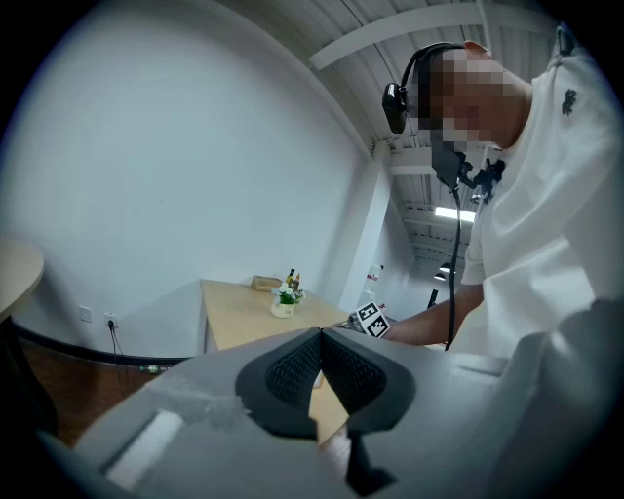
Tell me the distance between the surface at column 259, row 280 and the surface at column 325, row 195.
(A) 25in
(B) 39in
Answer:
(B)
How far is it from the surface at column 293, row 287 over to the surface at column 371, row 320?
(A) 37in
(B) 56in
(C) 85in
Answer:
(A)
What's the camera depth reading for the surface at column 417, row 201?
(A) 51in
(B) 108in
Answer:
(B)
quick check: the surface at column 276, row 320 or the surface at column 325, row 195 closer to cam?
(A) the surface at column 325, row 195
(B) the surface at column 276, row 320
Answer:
(B)
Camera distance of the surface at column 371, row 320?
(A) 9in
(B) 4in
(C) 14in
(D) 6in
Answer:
(C)
